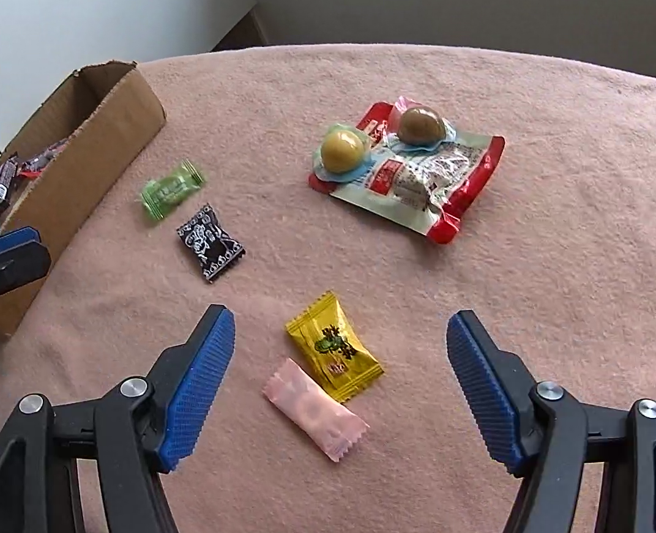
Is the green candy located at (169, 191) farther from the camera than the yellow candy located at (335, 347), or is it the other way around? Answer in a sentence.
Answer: The green candy, it's more distant.
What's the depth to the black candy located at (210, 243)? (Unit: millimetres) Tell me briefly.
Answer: 213 millimetres, roughly.
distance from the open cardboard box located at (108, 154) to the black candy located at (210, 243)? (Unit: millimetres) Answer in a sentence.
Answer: They're about 145 millimetres apart.
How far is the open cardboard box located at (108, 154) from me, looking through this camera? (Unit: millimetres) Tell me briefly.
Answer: Estimated at 263 millimetres.
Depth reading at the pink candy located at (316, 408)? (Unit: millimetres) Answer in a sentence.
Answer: I'd estimate 158 millimetres.
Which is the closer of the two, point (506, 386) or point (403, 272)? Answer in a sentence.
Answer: I'd say point (506, 386).
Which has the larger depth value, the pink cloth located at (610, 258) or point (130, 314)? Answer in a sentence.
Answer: I think point (130, 314).
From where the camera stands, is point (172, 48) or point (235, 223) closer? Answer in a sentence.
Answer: Pretty sure it's point (235, 223).
